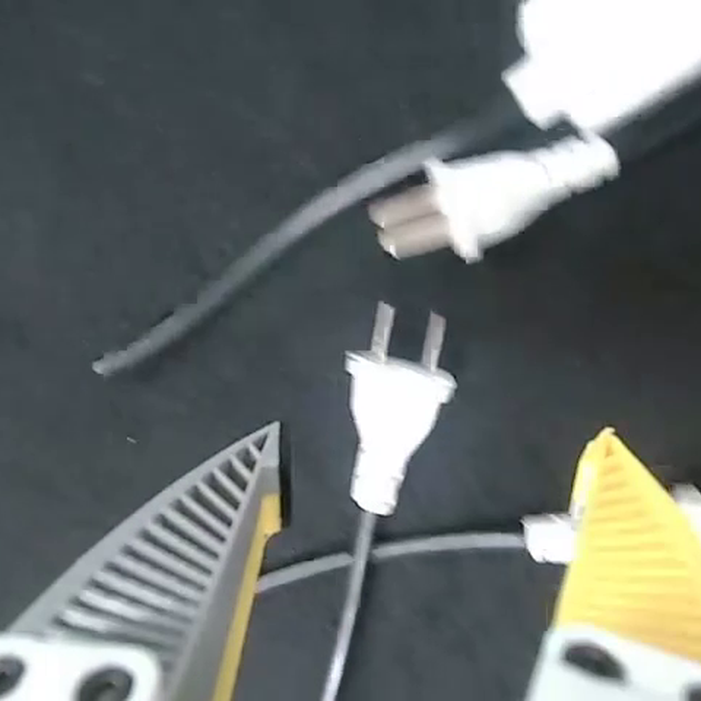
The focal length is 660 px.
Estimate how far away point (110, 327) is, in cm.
18.8
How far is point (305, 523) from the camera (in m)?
0.180
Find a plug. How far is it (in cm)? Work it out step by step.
Position in the image: (397, 395)
Edges: (351, 410), (438, 407)
Size in pixels = √((438 − 351)² + (410 − 407)²) = 87 px
True size ≈ 2.1 cm
Depth = focal length × true size ÷ size in pixels = 660 × 2.1 ÷ 87 = 15.9 cm
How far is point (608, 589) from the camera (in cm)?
9.0
